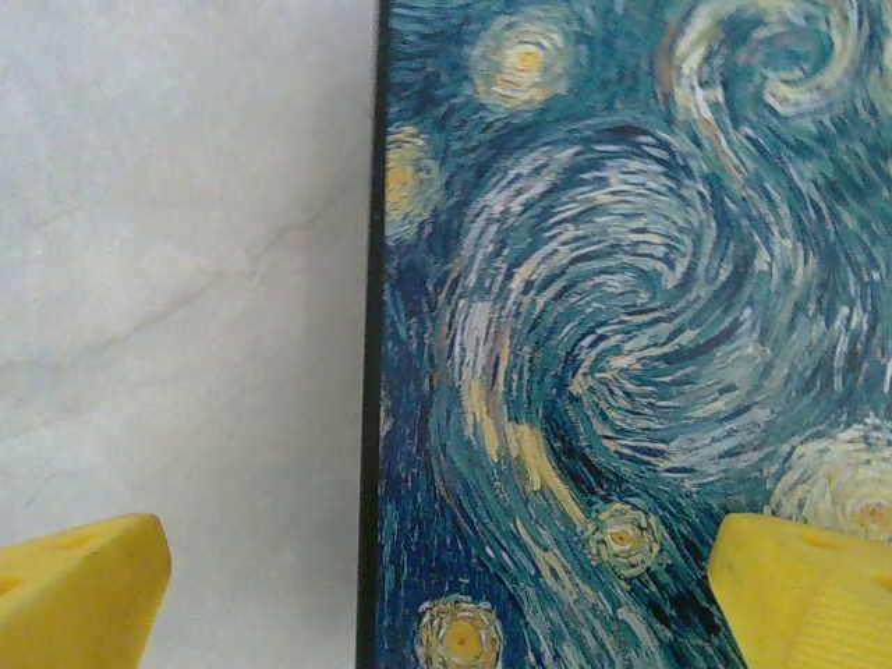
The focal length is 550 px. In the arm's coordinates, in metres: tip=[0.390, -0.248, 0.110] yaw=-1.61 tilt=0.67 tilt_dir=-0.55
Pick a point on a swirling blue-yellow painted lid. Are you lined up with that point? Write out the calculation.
Swirling blue-yellow painted lid: pixel (626, 278)
Going straight down, the gripper lands at: (422, 530)
Offset right in the picture: about 0.034 m
Offset up in the picture: about 0.046 m
Picture right, in the arm's axes = (cos(yaw), sin(yaw)) = (cos(-1.61), sin(-1.61)) = (-0.039, -0.999)
Picture up, in the arm's axes = (-sin(yaw), cos(yaw)) = (0.999, -0.039)
Move = offset right * picture right + offset up * picture up = 0.034 * (-0.039, -0.999) + 0.046 * (0.999, -0.039) = (0.045, -0.036) m
Target = tip + move = (0.390, -0.248) + (0.045, -0.036) = (0.435, -0.284) m
Length of the move = sqrt(0.045^2 + (-0.036)^2) = 0.058 m
Lined up (within 0.02 m)? 0.058 >= 0.02, so no
